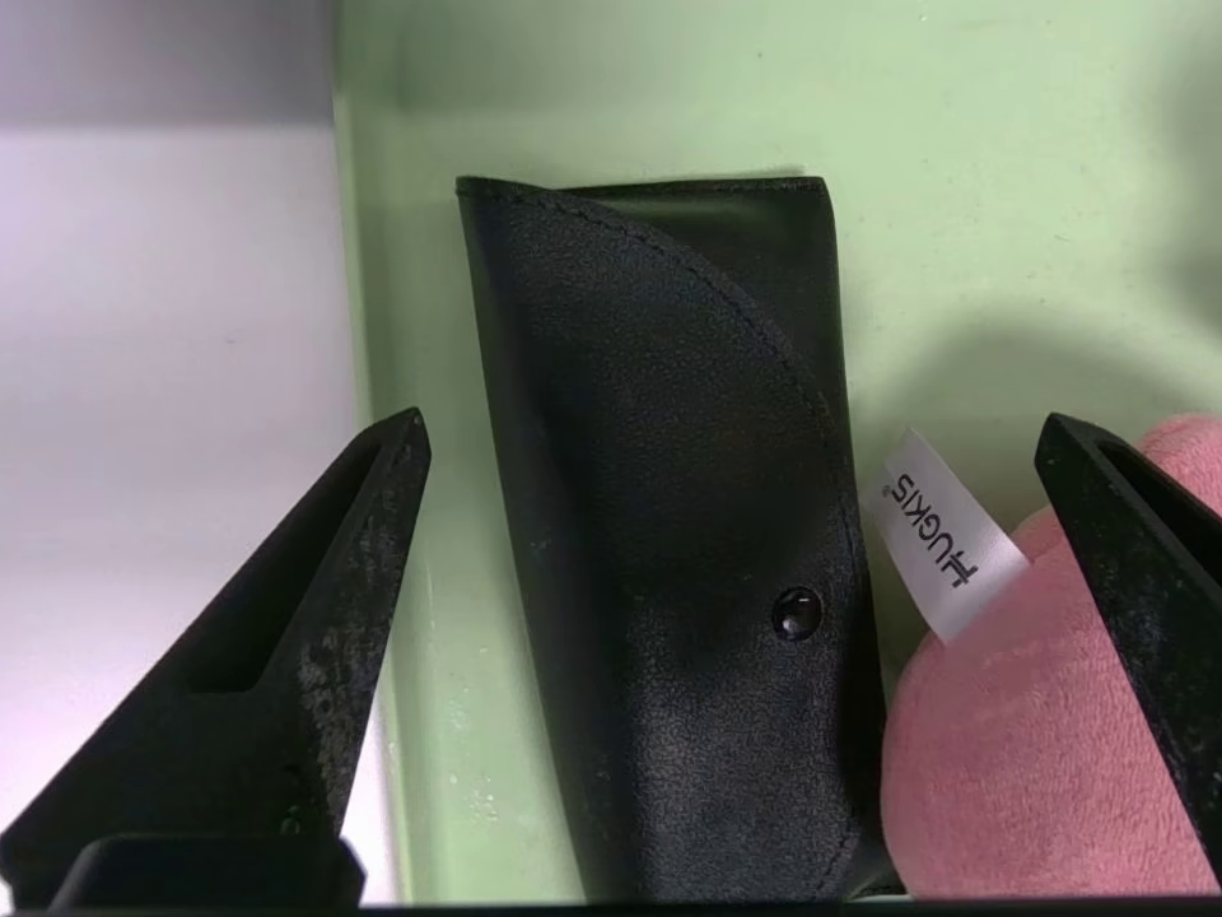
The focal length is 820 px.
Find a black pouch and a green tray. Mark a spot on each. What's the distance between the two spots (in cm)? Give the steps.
Black pouch: pixel (658, 326), depth ≈ 14.2 cm
Green tray: pixel (1116, 167), depth ≈ 17.5 cm
Gap across the image ≈ 10.6 cm
Depth gap = 17.5 - 14.2 = 3.3 cm
Straight-line distance = sqrt(gap across the image^2 + depth gap^2) = sqrt(10.6^2 + 3.3^2) = 11.1 cm
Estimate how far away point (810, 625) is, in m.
0.15
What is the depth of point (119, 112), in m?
0.17
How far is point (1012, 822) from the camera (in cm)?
12.7
